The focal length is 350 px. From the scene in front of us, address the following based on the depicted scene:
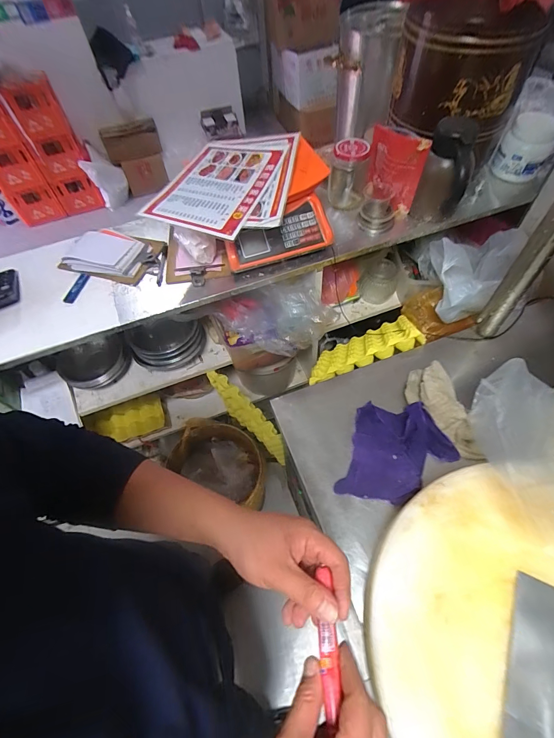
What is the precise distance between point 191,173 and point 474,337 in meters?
0.712

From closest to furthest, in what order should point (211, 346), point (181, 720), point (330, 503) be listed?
point (181, 720) < point (330, 503) < point (211, 346)

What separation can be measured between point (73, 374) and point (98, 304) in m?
0.311

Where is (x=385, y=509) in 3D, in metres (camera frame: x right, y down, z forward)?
(0.184, 0.237, 0.592)

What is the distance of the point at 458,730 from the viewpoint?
1.263ft

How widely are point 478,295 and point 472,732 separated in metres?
0.777

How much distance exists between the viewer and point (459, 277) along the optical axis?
34.18 inches

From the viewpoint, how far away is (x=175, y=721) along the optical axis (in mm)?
274

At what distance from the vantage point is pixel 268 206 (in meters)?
0.678

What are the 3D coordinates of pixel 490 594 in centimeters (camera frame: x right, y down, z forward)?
(27.5, 29.1, 45.2)

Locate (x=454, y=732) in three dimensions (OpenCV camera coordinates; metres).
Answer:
(0.195, 0.399, 0.384)

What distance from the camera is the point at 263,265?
764 millimetres

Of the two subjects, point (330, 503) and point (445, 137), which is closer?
point (330, 503)

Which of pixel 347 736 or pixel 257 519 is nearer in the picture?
pixel 347 736

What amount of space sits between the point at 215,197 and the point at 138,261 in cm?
22.7

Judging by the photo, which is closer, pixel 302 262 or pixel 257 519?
pixel 257 519

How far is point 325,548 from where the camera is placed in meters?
0.343

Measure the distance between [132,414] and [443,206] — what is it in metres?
1.043

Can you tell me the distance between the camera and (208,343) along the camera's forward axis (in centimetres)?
100.7

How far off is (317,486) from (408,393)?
25.3 centimetres

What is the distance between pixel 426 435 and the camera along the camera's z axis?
63.8cm

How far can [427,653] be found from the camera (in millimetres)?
423

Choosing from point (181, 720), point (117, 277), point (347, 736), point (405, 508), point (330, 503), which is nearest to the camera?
point (347, 736)
